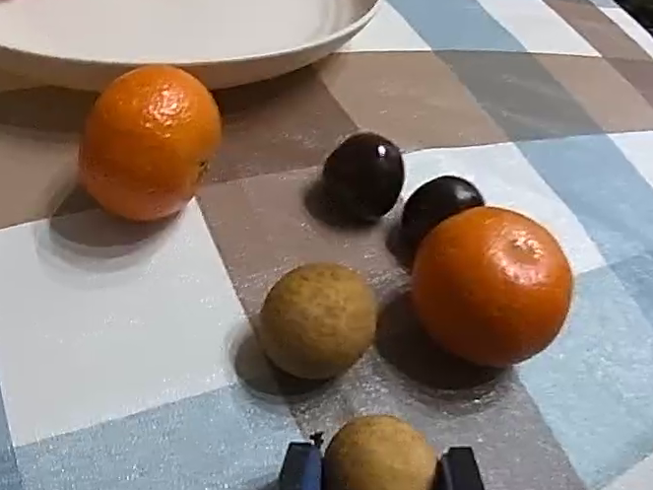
### Does the small tan round fruit at [316, 316] measure wider than 0.05 metres across? True or false?
false

### What is the distance between the camera and the white plate in m?
0.230

### Length of the straight line joining the small tan round fruit at [316, 316] and the white plate at [250, 19] in m?
0.162

